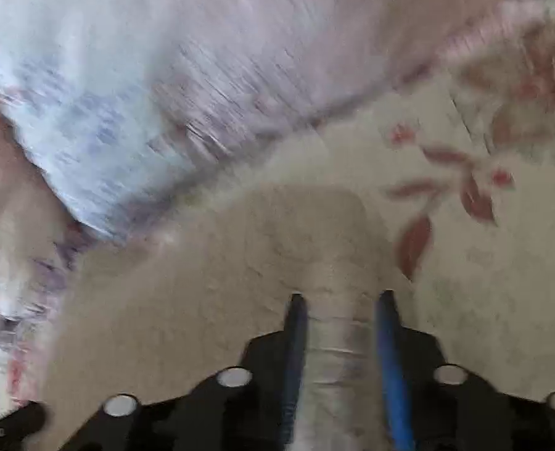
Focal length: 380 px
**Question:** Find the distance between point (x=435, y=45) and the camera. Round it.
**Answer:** Somewhere near 24 cm.

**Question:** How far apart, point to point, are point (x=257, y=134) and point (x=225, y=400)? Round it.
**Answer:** It comes to 24 cm.

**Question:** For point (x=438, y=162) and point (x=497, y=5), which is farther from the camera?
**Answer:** The more distant is point (x=497, y=5).

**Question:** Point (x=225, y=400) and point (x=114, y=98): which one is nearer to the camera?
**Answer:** Point (x=225, y=400), I think.

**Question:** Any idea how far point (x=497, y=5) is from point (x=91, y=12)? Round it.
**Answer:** They're about 32 cm apart.

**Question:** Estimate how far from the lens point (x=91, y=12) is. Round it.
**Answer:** Looks like 21 cm.

